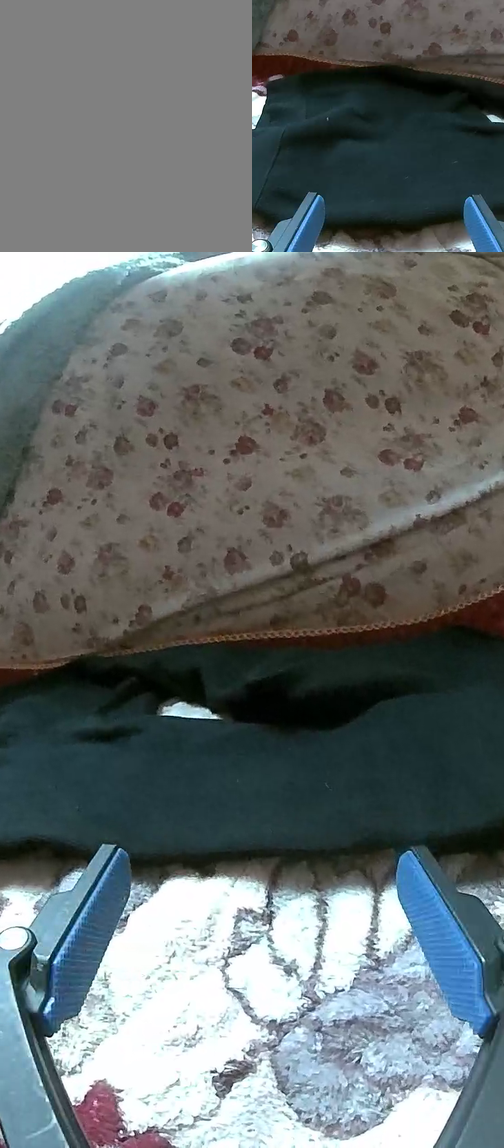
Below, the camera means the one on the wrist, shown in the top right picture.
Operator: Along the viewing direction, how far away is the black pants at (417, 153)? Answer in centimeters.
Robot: roughly 22.9 centimeters
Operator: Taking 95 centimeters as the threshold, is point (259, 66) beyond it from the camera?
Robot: no
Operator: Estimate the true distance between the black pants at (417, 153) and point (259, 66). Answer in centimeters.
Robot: roughly 34.9 centimeters
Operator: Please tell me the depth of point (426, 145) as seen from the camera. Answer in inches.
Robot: roughly 9.3 inches
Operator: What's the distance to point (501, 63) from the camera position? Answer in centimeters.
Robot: roughly 39.1 centimeters
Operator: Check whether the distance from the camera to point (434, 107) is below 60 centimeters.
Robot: yes
